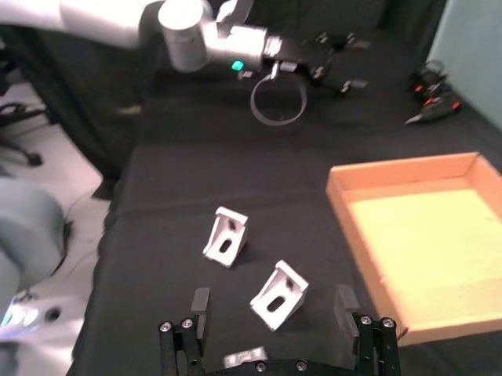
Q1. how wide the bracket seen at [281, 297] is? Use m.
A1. About 0.037 meters.

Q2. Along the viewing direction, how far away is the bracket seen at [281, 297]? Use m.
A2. About 0.306 meters.

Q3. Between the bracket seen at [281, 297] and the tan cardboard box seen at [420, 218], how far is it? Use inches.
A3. About 8.0 inches.

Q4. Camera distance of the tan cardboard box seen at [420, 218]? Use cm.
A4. About 37.5 centimeters.

